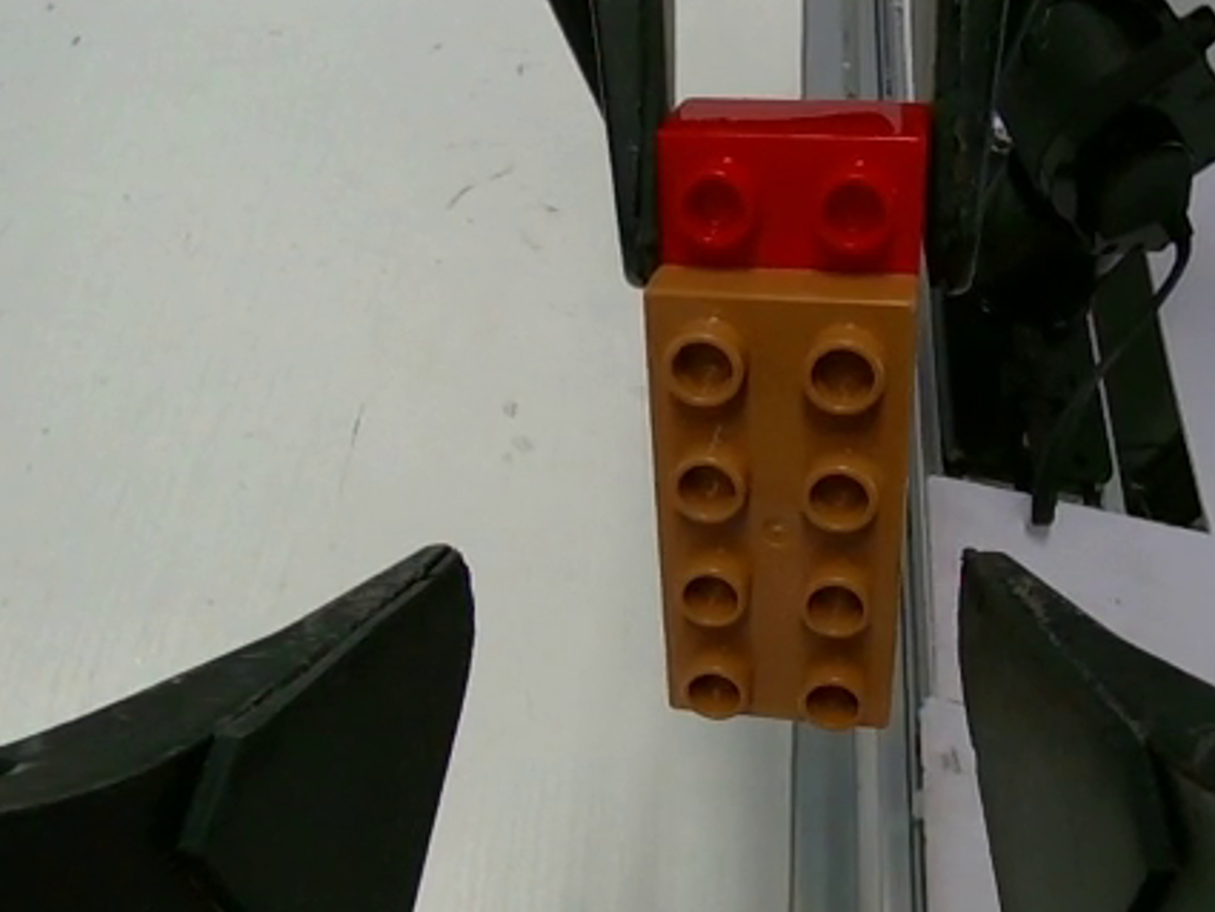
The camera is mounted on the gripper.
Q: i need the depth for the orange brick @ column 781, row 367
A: Around 130 millimeters
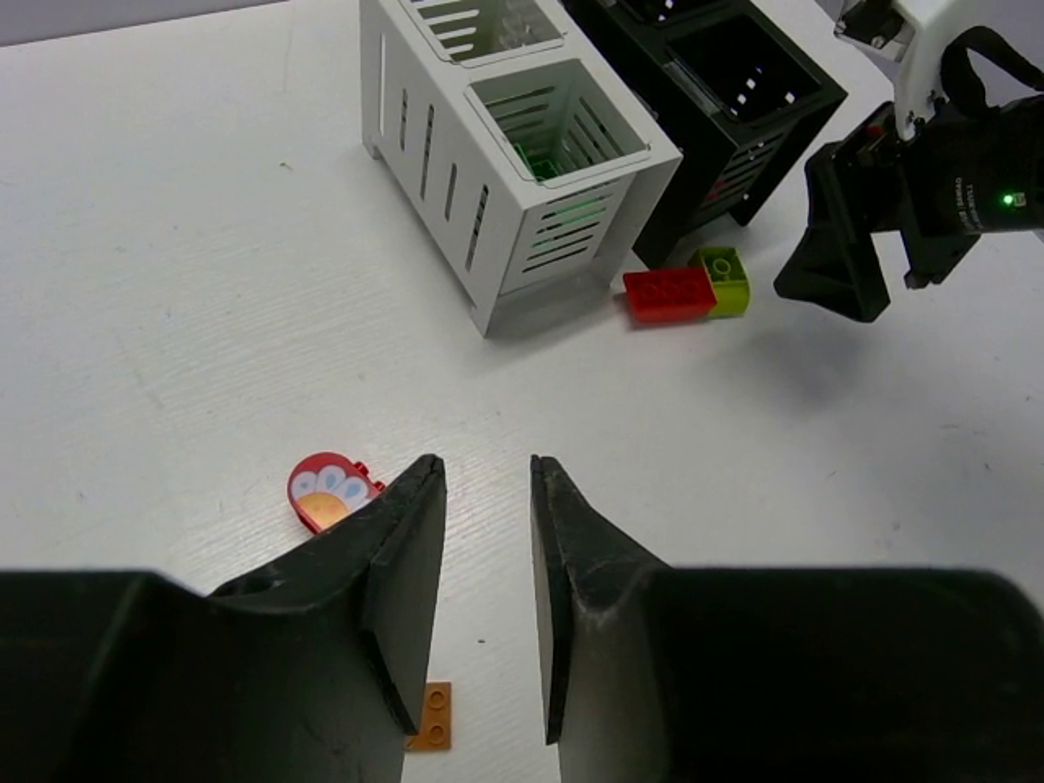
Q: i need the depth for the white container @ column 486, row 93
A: Around 360 millimeters
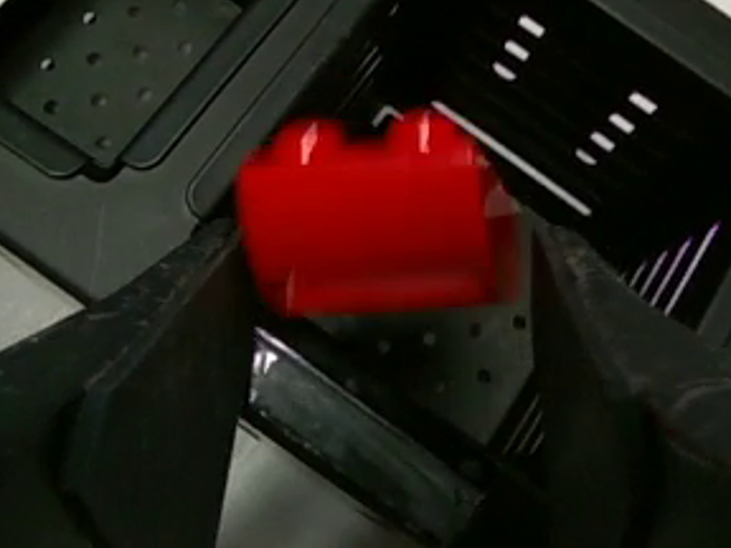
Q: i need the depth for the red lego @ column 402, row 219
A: Around 132 millimeters
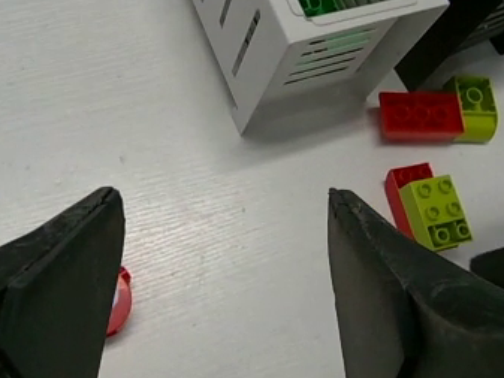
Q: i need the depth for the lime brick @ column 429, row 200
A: Around 393 millimeters
